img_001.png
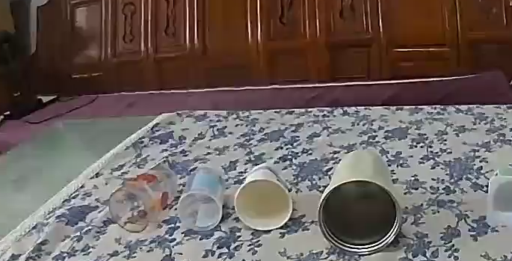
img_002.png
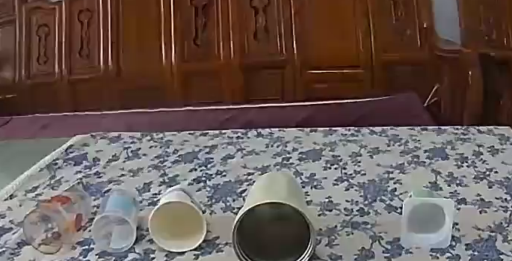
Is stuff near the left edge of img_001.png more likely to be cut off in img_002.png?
yes
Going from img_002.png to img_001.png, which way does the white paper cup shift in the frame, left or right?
right
